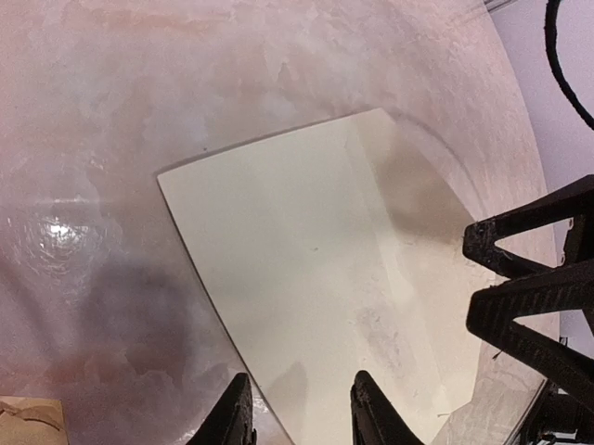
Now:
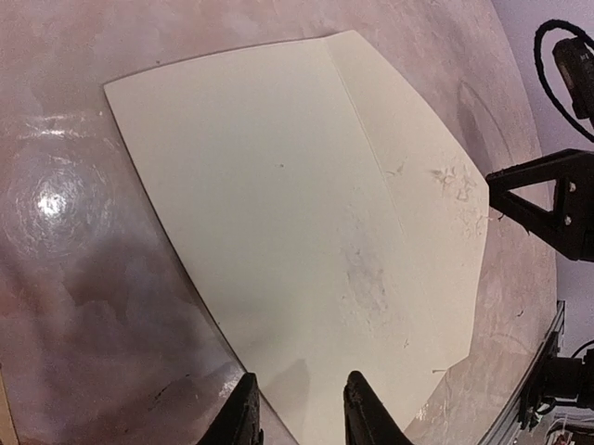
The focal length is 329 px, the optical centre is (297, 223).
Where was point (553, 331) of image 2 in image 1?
hidden
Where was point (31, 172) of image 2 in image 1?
[92, 258]
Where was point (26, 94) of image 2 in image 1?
[81, 179]
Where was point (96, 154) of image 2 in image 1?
[153, 242]
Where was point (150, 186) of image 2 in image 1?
[203, 272]
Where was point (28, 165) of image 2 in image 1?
[88, 251]
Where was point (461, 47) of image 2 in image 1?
[475, 102]
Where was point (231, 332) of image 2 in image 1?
[270, 393]
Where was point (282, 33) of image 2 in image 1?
[316, 113]
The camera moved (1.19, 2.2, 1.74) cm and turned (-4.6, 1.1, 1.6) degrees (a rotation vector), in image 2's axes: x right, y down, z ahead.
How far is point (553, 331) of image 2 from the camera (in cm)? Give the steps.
In image 1: hidden, so can't triangulate
Depth ~ 42.3 cm
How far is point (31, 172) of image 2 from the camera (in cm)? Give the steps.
In image 1: (92, 258)
Lens distortion: too large to triangulate
Depth ~ 7.8 cm
